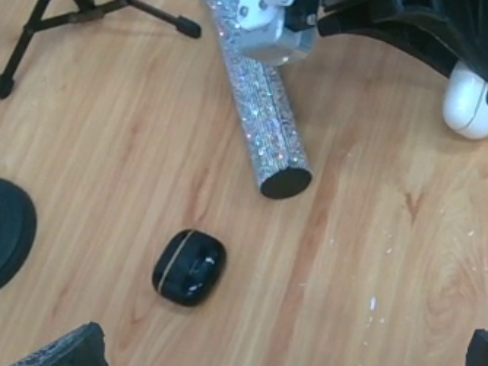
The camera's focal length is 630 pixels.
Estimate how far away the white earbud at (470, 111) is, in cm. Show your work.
Actual size ≈ 3.8 cm
Edge pixels: (464, 135), (480, 77)
Size in the image = √((480 − 464)² + (135 − 77)²) = 60 px
Distance from the camera = focal length × actual size / size in the image = 630 × 3.8 / 60 = 39.9 cm
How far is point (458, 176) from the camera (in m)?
0.434
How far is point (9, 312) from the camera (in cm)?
48.5
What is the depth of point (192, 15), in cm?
55.6
